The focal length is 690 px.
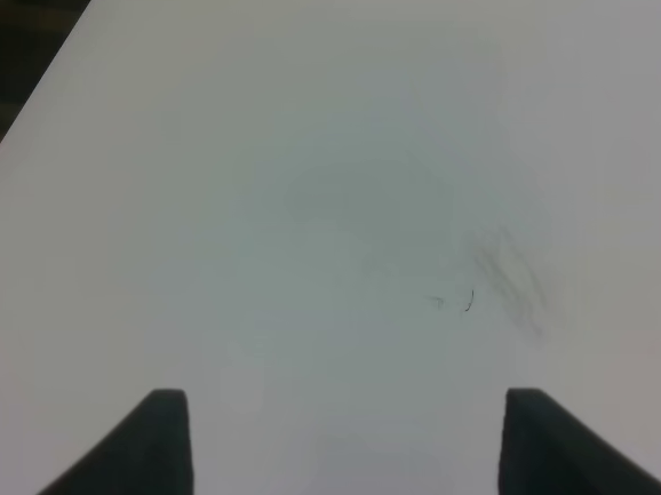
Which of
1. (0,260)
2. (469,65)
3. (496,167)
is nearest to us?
(0,260)

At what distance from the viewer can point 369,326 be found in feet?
1.255

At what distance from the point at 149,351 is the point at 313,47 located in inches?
9.80

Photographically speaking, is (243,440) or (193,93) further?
(193,93)

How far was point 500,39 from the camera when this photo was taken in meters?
0.506

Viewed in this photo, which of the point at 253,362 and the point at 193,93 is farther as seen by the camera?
the point at 193,93

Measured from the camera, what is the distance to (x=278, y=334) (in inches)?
14.89

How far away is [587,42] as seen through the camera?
50.6 centimetres

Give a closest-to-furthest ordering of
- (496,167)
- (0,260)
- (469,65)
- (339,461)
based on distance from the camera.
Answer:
(339,461)
(0,260)
(496,167)
(469,65)

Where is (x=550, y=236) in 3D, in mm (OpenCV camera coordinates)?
(132, -7, 417)

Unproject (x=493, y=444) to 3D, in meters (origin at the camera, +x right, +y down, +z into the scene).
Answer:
(0.082, 0.099, 0.351)

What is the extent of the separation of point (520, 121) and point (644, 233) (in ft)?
0.352

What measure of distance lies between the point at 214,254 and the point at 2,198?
13.4 cm

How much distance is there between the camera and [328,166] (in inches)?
17.32

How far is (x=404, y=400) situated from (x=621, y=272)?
15.3cm

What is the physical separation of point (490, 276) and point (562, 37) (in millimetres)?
214

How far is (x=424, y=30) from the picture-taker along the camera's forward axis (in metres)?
0.508

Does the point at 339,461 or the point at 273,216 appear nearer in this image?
the point at 339,461

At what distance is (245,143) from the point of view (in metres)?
0.448

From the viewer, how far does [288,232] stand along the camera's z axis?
0.413 meters

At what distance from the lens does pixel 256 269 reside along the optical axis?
0.399 m

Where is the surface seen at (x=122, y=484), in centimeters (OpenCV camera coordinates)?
(-2.6, 3.0, 8.9)

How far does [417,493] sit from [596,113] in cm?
28.3
